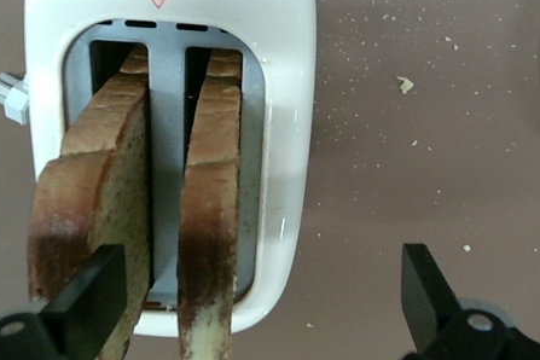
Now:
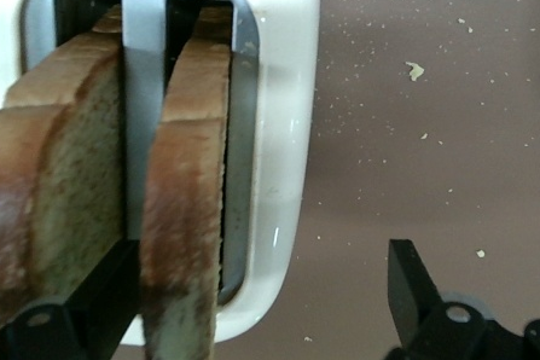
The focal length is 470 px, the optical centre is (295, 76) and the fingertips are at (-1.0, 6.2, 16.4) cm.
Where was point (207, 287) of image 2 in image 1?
[228, 297]
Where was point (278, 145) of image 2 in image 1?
[281, 171]
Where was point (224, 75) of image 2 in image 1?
[236, 119]
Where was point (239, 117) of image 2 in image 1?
[248, 147]
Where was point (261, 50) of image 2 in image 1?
[266, 92]
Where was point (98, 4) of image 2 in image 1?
[124, 47]
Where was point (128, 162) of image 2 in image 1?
[154, 185]
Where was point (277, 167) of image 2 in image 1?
[281, 188]
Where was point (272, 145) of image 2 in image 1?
[276, 171]
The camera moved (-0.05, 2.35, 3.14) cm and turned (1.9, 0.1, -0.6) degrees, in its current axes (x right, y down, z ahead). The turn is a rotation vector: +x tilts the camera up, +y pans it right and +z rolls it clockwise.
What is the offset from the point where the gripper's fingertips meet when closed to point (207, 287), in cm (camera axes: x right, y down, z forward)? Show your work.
Same point in image 1: (228, 297)
Lens distortion: small
Without the rotation = (228, 297) rotated by (-1.9, -0.1, 0.6) degrees = (224, 316)
Disparity in y = 316 - 287 = 29 px
Pixels from centre = 316 - 76 = 240 px
Depth = (focal length × move down - pixels from centre × move ahead) / disparity = (470 × 2.35 - 240 × 3.14) / 29 = (1104.5 - 753.6) / 29 = 350.9 / 29 = 12.1 cm
Right of the camera = (x - centre x) × depth / focal length = (207 - 295) × 12.1 / 470 = -2.3 cm
Down from the camera = (y - centre y) × depth / focal length = (287 - 76) × 12.1 / 470 = 5.4 cm
Offset = (right, down, depth) - fingertips = (-2.3, 5.4, 12.1) - (-1.0, 6.2, 16.4) = (-1.3, -0.8, -4.3) cm
Would closing now pinch that exact spot? maybe
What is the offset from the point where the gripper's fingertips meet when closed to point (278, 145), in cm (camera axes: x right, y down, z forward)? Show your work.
Same point in image 1: (281, 171)
Lens distortion: small
Without the rotation = (281, 171) rotated by (-1.9, -0.1, 0.6) degrees = (279, 187)
Disparity in y = 187 - 145 = 42 px
Pixels from centre = 187 - 76 = 111 px
Depth = (focal length × move down - pixels from centre × move ahead) / disparity = (470 × 2.35 - 111 × 3.14) / 42 = (1104.5 - 348.54) / 42 = 755.96 / 42 = 18.0 cm
Right of the camera = (x - centre x) × depth / focal length = (278 - 295) × 18.0 / 470 = -0.7 cm
Down from the camera = (y - centre y) × depth / focal length = (145 - 76) × 18.0 / 470 = 2.6 cm
Offset = (right, down, depth) - fingertips = (-0.7, 2.6, 18.0) - (-1.0, 6.2, 16.4) = (0.3, -3.6, 1.6) cm
Would closing now pinch that exact spot? no
